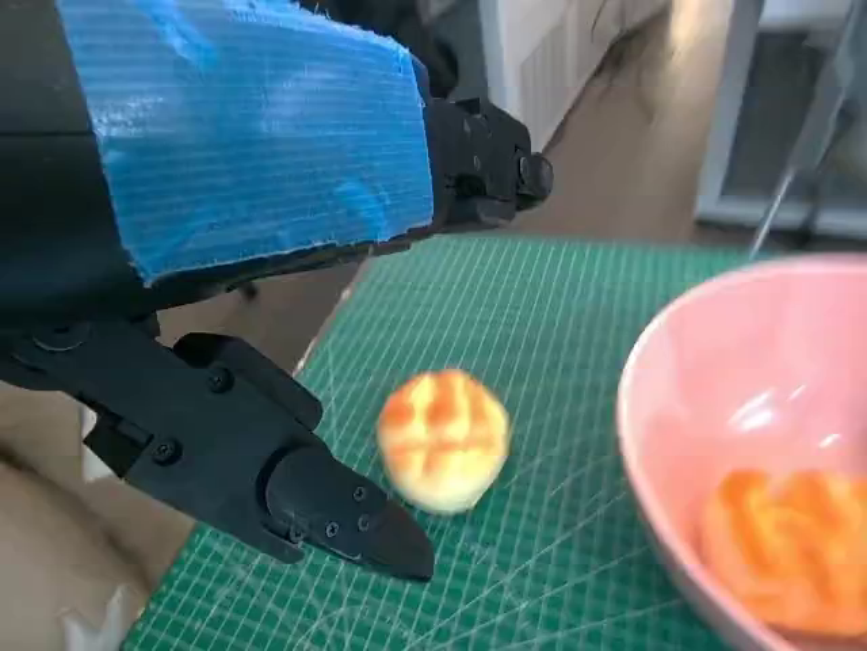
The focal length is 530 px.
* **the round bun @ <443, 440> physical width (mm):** 75
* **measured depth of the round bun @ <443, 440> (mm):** 285
